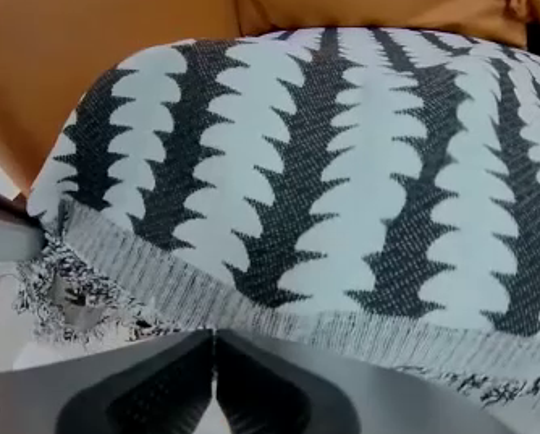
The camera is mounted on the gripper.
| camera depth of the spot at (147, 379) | 0.060 meters |
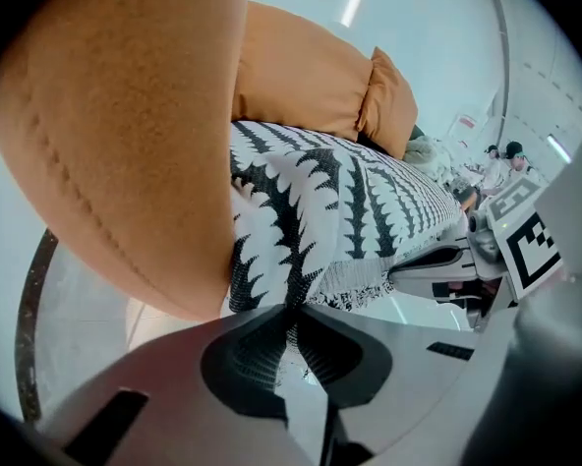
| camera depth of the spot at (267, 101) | 0.314 meters |
